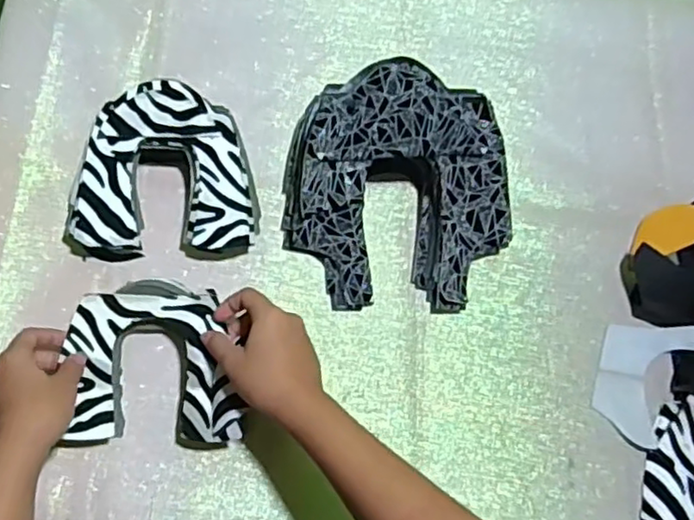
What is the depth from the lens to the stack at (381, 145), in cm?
58.8
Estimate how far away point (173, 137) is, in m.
0.57
